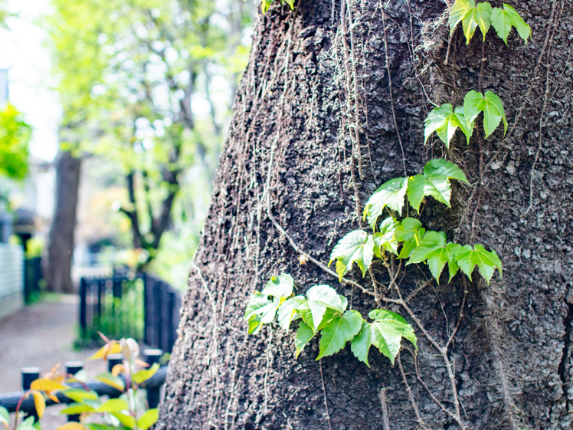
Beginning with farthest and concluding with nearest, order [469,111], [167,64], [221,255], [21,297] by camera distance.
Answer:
[21,297] > [167,64] > [221,255] > [469,111]

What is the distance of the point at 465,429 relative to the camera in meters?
1.46

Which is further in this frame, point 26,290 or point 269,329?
point 26,290

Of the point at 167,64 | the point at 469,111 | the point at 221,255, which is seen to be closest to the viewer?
the point at 469,111

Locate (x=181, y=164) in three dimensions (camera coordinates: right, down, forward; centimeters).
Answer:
(-271, -130, 1393)

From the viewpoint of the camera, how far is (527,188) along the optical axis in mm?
1480

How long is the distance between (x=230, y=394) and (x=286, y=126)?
795mm

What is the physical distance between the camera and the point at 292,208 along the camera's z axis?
1.54 meters

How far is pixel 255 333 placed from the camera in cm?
157

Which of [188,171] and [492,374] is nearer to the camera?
[492,374]

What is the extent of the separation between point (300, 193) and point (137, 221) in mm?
14823

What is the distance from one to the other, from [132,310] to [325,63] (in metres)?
8.00

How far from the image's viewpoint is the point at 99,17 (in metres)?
10.5

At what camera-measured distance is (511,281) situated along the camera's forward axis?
4.84 ft

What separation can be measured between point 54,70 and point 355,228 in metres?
12.4

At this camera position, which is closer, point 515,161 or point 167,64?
point 515,161

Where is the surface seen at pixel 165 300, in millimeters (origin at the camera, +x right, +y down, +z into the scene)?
(-1264, 885, 5607)

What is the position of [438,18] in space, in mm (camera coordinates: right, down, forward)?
(407, -528, 1487)

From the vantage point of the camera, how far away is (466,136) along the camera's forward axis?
1356mm

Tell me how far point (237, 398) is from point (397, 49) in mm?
1077

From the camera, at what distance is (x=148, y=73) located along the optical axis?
11.1 metres

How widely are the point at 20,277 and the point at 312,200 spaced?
17180 millimetres

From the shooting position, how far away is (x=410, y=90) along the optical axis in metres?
1.48
